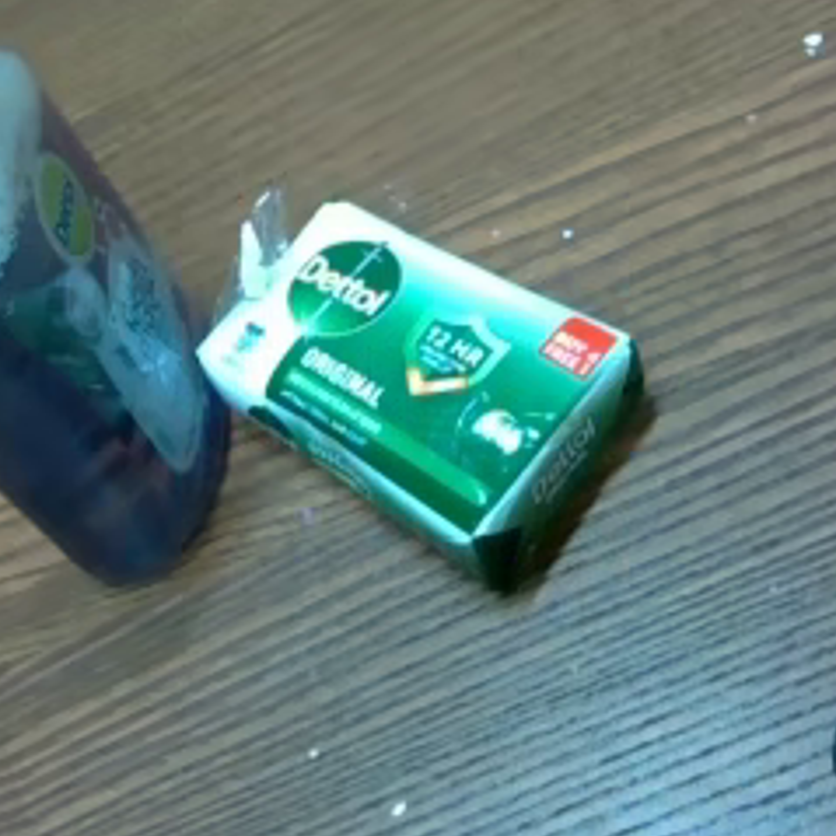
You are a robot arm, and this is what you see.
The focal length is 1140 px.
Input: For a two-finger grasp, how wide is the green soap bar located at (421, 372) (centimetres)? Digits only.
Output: 5.5
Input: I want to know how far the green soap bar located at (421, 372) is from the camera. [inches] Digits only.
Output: 9.4
